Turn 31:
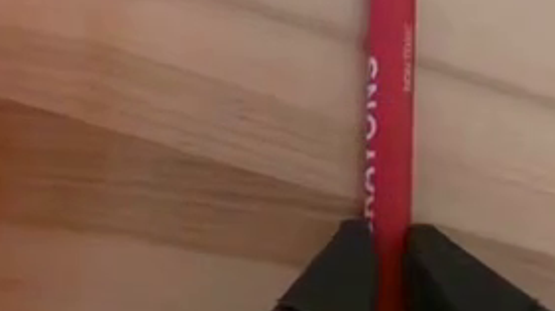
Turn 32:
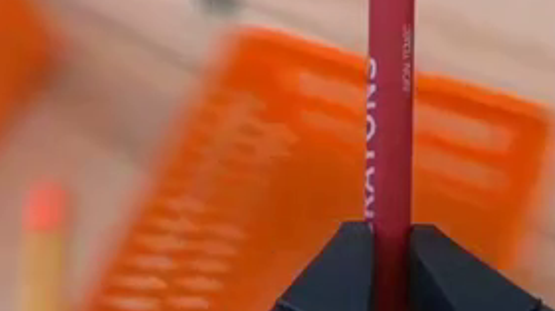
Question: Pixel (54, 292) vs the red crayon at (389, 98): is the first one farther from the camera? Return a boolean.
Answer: True

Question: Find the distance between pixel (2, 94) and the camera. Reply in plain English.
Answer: Looks like 31.1 cm.

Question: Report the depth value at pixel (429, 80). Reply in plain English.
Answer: Around 18.9 cm.

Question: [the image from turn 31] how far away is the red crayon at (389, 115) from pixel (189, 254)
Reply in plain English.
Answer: Straight line: 4.1 cm.

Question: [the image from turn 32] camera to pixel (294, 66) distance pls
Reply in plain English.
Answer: About 21.8 cm.

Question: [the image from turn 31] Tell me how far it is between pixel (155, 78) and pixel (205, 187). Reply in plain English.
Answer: Just about 2.0 cm.

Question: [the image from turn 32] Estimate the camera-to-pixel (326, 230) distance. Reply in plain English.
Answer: Maybe 23.6 cm.

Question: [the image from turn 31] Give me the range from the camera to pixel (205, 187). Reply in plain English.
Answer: 11.0 cm, roughly.

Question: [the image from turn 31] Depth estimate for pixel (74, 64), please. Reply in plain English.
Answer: 11.0 cm or so.

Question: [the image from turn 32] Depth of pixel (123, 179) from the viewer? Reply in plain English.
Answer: 28.3 cm, roughly.

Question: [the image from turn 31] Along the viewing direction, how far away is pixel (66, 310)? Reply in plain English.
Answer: Pixel (66, 310) sits about 10.9 cm away.

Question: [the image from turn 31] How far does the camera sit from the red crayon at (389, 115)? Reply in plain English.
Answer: Its depth is about 10.8 cm.

